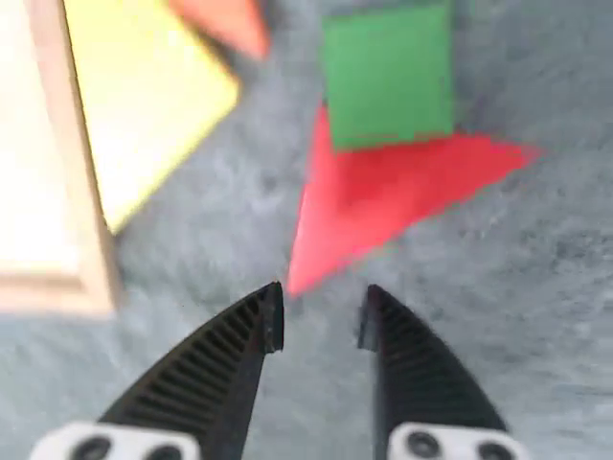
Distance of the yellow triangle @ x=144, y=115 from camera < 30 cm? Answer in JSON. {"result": true}
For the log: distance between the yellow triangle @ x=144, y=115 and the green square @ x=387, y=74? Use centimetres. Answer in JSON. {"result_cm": 8.0}
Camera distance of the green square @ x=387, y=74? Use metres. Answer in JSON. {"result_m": 0.131}
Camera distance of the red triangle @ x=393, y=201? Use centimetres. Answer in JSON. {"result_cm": 15.3}
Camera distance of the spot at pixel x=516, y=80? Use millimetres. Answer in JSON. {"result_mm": 133}
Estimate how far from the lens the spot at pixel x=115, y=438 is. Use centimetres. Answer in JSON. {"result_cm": 7.2}
